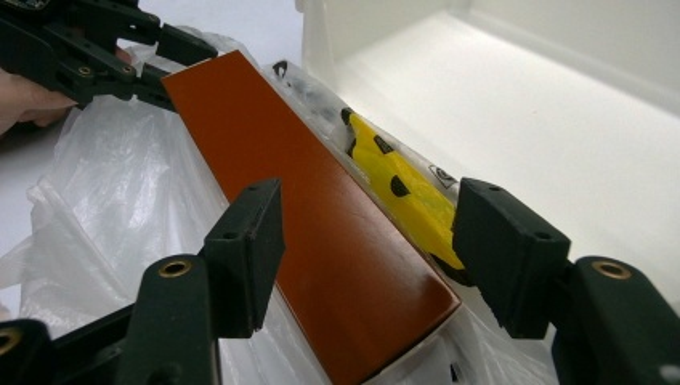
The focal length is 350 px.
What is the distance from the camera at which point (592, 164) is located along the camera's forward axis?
21.0cm

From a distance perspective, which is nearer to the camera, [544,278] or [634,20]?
[544,278]

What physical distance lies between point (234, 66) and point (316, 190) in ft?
0.332

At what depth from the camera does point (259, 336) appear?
15.8 cm

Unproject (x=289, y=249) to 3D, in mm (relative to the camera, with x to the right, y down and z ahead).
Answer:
(-18, 20, 125)

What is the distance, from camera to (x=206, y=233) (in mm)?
191

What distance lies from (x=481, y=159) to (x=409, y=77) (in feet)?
0.301

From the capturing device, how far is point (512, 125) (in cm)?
23.2

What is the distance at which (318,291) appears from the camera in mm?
110

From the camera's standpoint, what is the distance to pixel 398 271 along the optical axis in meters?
0.114

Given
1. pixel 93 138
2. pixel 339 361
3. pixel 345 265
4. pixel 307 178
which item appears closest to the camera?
pixel 339 361

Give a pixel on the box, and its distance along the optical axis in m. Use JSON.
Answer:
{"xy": [305, 201], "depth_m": 0.142}

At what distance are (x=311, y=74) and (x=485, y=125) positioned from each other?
0.121m

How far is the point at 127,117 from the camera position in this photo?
24.8cm

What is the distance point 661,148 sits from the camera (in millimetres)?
216

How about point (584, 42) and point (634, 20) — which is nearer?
point (634, 20)

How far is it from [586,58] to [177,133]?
12.29 inches

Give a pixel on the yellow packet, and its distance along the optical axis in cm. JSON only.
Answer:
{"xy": [409, 193], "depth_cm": 15.4}

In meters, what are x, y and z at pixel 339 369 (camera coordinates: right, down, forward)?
(0.000, 0.048, 0.094)
